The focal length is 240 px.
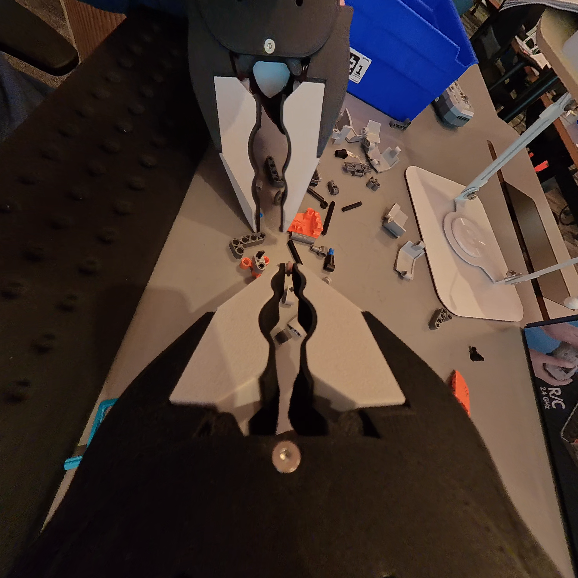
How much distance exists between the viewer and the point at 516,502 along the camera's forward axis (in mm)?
221

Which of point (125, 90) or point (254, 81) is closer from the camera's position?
point (254, 81)

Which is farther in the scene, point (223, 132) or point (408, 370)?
point (223, 132)

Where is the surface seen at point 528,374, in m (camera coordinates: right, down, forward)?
(0.293, 0.104, 0.296)

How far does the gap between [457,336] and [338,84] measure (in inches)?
10.49

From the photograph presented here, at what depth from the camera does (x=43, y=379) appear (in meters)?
0.114

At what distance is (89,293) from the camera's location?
0.436ft

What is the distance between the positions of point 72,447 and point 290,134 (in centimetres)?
21.4

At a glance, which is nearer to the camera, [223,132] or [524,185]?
[223,132]

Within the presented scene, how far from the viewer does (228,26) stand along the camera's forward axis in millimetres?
130

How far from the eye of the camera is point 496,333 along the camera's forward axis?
299 mm

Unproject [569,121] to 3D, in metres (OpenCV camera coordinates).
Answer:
(1.871, -1.117, 1.620)

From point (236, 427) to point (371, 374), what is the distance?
0.131 ft

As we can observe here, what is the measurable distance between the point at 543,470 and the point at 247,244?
37.3 cm

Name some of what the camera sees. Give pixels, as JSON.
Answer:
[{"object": "small grey cross-hole connector", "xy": [287, 292]}]

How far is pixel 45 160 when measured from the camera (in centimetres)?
14.7

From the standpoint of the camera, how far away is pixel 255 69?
15.6cm

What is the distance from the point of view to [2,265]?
122mm
